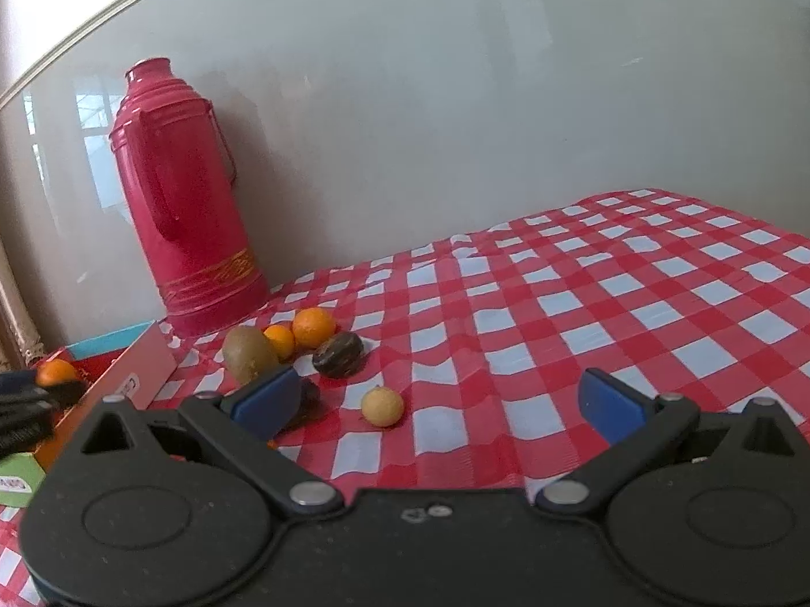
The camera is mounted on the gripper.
depth to the small yellow fruit at column 382, row 406: 0.241 m
the small yellow fruit at column 382, row 406_width: 0.027 m
distance camera to the checked cloth at column 625, row 293: 0.324 m
3D distance between the kiwi at column 250, row 351 and the box at column 125, row 368: 0.144 m
the tall red thermos at column 186, row 200 depth (from camera): 0.440 m
